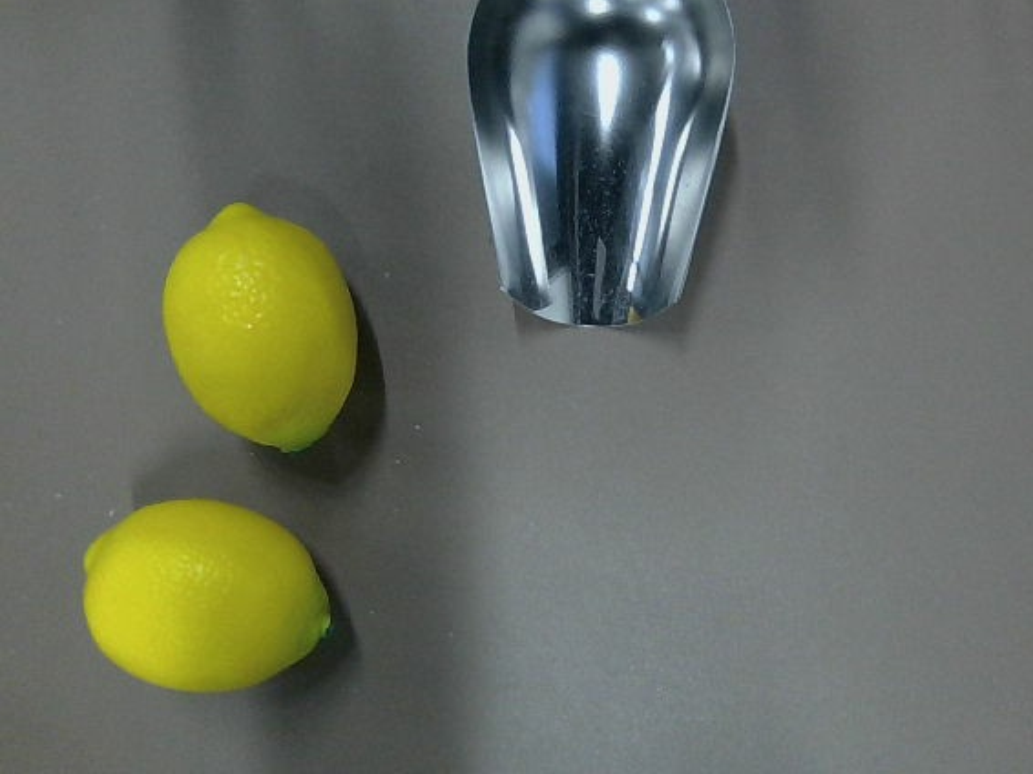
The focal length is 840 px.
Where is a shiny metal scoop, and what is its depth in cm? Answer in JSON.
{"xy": [603, 33], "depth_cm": 30.8}
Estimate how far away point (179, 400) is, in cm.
35.8
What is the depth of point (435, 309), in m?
0.35
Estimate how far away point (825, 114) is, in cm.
34.5
